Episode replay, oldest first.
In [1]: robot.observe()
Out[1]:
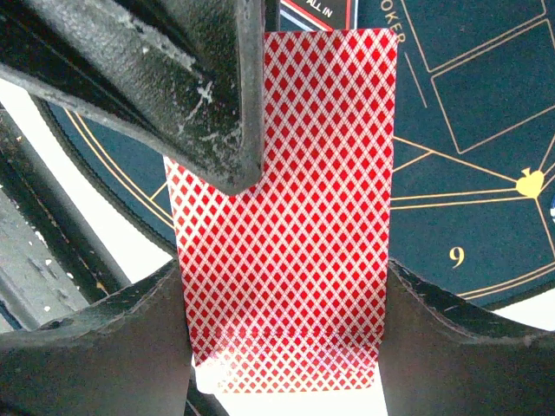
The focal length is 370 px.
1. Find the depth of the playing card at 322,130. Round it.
Roughly 0.10 metres.
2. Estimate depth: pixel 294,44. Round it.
Its depth is about 0.09 metres.
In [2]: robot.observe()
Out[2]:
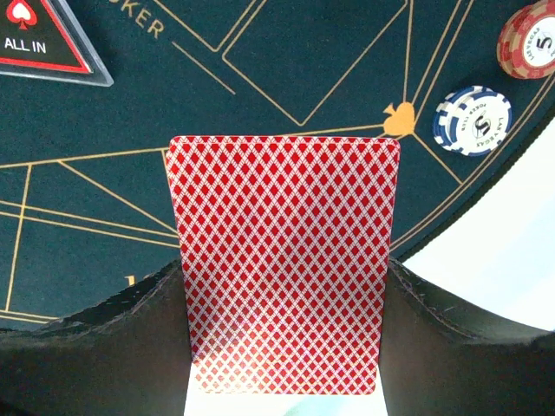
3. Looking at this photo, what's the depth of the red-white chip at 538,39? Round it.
Around 0.21 metres.
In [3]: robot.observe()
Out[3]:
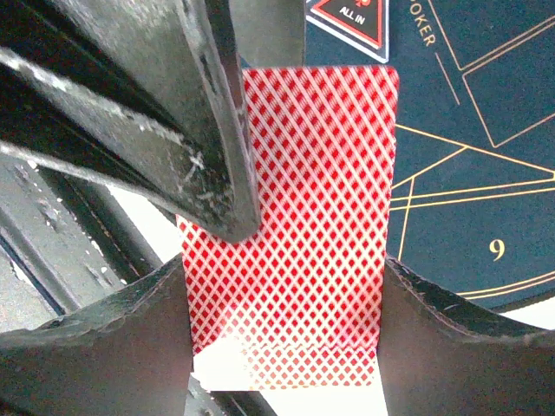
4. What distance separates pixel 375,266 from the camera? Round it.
Around 0.11 metres.
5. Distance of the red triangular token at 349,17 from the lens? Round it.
0.25 metres from the camera.
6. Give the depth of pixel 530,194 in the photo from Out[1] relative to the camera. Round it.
0.28 metres.
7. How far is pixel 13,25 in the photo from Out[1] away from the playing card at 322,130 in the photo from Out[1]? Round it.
Looks like 0.07 metres.
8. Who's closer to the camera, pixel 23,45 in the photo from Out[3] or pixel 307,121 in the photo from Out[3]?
The nearer one is pixel 23,45 in the photo from Out[3].
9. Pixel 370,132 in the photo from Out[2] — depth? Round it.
Roughly 0.23 metres from the viewpoint.
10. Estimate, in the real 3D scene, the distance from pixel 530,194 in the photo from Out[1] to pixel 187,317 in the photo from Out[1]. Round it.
0.28 metres
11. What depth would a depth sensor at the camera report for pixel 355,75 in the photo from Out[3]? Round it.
Maybe 0.10 metres.
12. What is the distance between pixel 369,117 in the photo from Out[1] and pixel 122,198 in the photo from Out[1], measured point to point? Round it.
Around 0.22 metres.
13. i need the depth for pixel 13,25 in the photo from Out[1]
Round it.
0.07 metres from the camera.
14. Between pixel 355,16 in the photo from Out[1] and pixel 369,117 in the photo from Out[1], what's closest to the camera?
Going with pixel 369,117 in the photo from Out[1].
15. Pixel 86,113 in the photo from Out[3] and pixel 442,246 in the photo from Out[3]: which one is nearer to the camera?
Pixel 86,113 in the photo from Out[3] is closer.
